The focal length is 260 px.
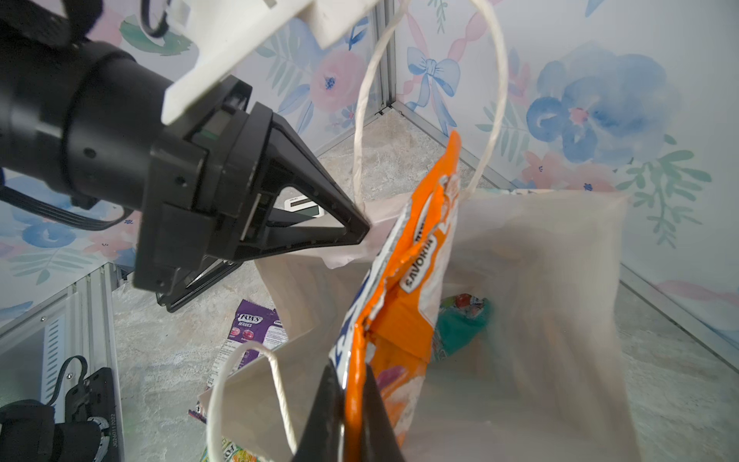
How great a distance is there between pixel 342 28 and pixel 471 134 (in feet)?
1.614

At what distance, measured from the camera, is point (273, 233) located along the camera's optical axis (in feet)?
0.487

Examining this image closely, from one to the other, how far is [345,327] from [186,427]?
445 mm

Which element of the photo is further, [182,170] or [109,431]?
[109,431]

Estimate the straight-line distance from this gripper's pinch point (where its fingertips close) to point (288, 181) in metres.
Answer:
0.081

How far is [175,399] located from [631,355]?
628 millimetres

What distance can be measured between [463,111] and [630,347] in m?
0.413

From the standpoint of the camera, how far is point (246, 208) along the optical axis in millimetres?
117

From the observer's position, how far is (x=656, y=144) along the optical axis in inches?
11.37

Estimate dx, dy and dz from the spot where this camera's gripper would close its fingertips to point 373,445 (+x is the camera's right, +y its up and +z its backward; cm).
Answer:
(0.6, 0.8, 3.9)

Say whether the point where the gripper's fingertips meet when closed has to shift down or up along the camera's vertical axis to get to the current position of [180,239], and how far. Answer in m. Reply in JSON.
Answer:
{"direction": "up", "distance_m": 0.048}

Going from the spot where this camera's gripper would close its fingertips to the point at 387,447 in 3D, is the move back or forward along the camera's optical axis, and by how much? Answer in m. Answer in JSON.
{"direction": "back", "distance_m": 0.040}

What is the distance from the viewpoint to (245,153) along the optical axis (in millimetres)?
89

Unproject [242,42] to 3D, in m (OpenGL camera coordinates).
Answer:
(-0.035, 0.059, -0.086)

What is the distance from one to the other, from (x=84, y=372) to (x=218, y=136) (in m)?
0.588

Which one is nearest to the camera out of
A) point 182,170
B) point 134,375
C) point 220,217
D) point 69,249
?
point 182,170

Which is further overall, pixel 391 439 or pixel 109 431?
pixel 109 431

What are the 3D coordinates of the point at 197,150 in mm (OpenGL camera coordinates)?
(-47, 23, -80)

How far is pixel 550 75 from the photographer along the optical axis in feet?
1.113

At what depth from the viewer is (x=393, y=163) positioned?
0.534m

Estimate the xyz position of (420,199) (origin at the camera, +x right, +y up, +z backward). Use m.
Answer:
(0.025, 0.011, -0.091)

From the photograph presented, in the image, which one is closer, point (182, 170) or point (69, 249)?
point (182, 170)

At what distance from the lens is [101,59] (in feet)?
0.314

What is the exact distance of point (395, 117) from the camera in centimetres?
59.9

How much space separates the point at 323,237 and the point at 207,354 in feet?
1.265

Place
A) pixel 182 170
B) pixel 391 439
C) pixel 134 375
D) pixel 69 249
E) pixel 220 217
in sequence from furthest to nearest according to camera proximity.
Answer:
pixel 69 249 → pixel 134 375 → pixel 220 217 → pixel 182 170 → pixel 391 439

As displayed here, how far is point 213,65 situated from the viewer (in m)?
0.087
